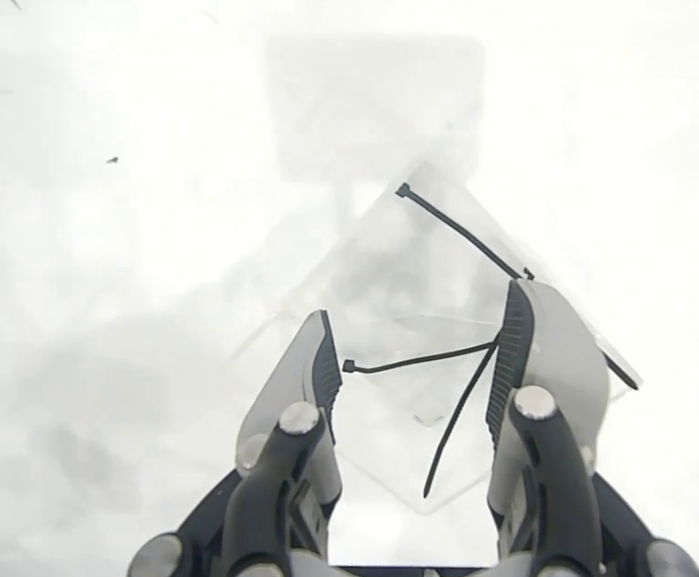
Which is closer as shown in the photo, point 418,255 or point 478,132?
point 478,132

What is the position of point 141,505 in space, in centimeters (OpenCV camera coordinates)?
(-11.3, 12.2, 24.6)

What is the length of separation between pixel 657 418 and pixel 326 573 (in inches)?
6.85

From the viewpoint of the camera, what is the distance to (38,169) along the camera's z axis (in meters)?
0.17

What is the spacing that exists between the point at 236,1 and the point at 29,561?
13.42 inches

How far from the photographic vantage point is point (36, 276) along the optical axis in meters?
0.19

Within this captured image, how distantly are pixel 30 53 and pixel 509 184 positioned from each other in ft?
0.52

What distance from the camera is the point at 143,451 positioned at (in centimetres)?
22.6

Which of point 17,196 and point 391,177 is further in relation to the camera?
point 17,196

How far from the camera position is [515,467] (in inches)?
2.88

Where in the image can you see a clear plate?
[381, 240]

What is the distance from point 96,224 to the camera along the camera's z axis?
0.569 ft

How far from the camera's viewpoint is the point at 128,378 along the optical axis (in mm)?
205

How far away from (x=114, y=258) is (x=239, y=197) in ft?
0.20

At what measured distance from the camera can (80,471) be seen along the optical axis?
0.790 feet

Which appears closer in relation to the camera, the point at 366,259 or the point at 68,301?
the point at 366,259

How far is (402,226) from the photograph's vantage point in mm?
149

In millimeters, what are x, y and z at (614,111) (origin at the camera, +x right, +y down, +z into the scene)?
(84, -55, 118)
